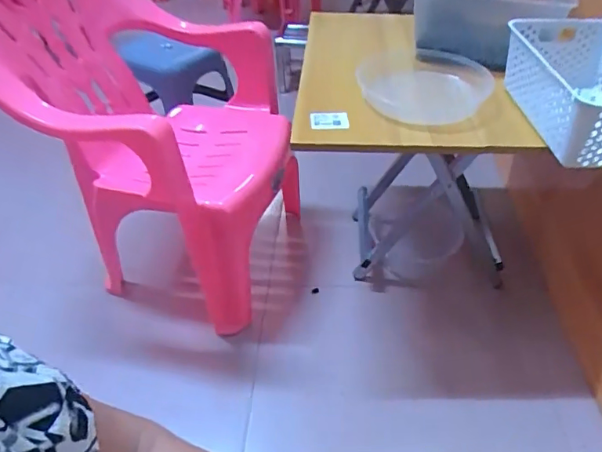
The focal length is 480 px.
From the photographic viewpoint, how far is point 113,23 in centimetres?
124.9

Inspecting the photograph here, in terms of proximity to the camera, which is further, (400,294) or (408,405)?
(400,294)

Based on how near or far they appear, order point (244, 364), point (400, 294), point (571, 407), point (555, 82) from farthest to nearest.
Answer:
point (400, 294), point (244, 364), point (571, 407), point (555, 82)

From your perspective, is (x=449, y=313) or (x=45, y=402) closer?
(x=45, y=402)

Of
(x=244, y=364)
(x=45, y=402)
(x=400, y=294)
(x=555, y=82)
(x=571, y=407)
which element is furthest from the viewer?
(x=400, y=294)

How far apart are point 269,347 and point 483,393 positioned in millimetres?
454

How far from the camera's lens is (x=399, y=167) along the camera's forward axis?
119.8cm

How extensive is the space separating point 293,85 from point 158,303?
130.1cm

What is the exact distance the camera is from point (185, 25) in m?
1.250

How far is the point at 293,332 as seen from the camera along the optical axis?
113.3 centimetres

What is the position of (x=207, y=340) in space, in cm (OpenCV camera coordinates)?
(-19.9, 25.2, 109.3)

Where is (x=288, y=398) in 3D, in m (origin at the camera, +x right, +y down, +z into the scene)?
(-0.022, 0.354, 1.005)

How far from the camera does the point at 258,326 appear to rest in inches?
46.15

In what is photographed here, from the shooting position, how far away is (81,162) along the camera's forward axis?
1000mm

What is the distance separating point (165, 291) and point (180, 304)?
1.90 inches

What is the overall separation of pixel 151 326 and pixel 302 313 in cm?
33.7

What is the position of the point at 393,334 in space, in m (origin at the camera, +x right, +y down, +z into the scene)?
(0.213, 0.247, 1.079)

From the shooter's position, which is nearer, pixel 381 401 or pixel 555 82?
pixel 555 82

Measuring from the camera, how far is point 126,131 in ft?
2.683

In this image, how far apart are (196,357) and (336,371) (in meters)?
0.309

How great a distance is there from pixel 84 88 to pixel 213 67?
655 mm

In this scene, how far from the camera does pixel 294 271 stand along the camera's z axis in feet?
4.095

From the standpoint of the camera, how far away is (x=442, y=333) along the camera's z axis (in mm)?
1075
